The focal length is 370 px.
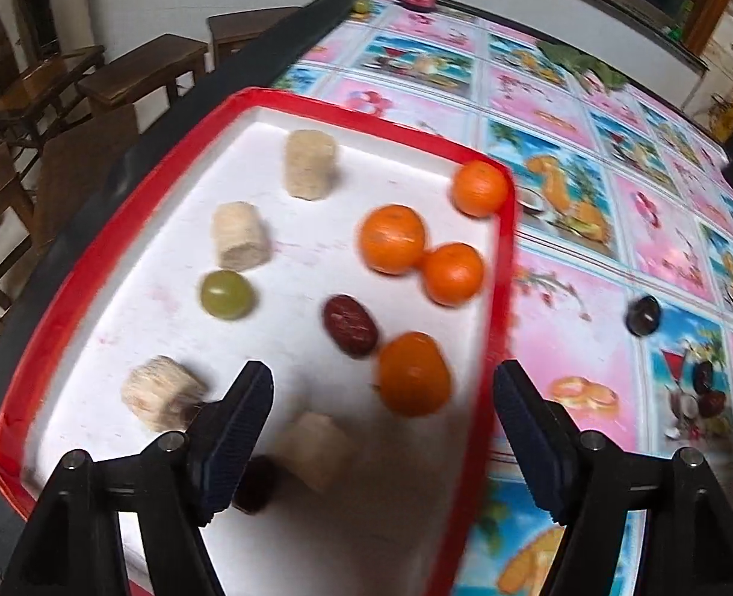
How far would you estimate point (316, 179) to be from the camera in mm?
206

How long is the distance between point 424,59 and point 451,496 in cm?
42.0

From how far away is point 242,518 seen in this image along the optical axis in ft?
0.436

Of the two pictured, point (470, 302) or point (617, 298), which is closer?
point (470, 302)

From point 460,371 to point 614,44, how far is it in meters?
1.476

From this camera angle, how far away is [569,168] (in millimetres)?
294

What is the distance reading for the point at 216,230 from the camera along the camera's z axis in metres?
0.176

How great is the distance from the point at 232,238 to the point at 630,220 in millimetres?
329

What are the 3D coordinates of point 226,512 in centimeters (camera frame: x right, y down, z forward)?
(-6.1, 9.3, 13.3)

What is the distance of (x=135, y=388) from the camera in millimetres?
124

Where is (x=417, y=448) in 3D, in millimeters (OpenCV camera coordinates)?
(23, 69, 159)

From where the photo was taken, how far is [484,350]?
0.591 ft

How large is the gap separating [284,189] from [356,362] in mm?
119

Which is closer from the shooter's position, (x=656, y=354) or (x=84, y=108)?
(x=656, y=354)

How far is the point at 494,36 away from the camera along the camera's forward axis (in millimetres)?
456

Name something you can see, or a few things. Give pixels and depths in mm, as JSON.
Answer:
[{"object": "dark fruit", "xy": [643, 315], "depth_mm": 202}, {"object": "red-rimmed tray", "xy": [497, 295], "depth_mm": 191}]

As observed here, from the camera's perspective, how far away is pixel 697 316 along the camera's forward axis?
9.20 inches

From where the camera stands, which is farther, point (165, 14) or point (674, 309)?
point (165, 14)
